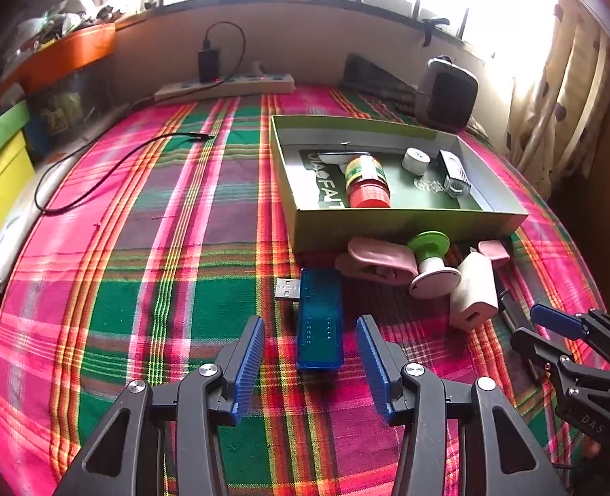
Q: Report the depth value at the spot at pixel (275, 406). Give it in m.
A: Roughly 0.10 meters from the viewpoint.
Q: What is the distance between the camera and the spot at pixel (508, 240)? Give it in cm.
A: Its depth is about 20 centimeters.
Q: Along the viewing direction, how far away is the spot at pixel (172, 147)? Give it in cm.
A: It's 23 centimeters away.
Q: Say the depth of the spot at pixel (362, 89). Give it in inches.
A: Looks like 18 inches.
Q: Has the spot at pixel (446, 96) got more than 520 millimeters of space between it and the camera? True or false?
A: False.
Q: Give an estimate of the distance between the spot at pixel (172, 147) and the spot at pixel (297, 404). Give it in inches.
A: I'd say 11 inches.
